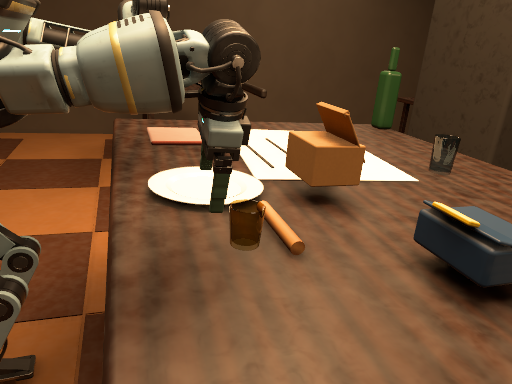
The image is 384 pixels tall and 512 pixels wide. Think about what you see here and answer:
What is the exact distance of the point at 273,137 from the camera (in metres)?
1.481

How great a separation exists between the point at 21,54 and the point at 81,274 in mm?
1657

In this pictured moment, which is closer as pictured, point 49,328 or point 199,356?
point 199,356

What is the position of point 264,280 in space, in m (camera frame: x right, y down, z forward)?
(0.012, 0.128, 0.583)

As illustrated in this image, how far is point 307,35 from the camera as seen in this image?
5.009 meters

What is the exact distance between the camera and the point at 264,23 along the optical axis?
4799 millimetres

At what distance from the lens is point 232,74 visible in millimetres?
515

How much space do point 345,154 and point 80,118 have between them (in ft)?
14.257

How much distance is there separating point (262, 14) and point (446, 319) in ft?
15.736

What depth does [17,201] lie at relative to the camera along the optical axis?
266.4 centimetres

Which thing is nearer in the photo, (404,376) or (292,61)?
(404,376)

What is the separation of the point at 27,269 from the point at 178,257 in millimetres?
813

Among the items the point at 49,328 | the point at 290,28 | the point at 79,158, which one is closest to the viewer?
the point at 49,328

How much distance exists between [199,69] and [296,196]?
1.605 ft

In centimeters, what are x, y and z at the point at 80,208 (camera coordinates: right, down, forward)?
(-114.9, 10.8, 264.0)

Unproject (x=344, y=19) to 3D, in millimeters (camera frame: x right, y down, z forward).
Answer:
(1116, -2175, 5082)

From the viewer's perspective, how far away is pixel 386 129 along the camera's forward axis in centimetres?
186.6

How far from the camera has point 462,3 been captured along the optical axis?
79.11 inches

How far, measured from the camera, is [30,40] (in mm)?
1115

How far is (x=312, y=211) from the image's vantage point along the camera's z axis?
0.849 m

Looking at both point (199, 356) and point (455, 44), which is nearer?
point (199, 356)

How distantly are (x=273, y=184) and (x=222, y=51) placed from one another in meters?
0.530

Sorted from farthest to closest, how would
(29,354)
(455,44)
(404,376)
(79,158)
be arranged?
(79,158), (455,44), (29,354), (404,376)
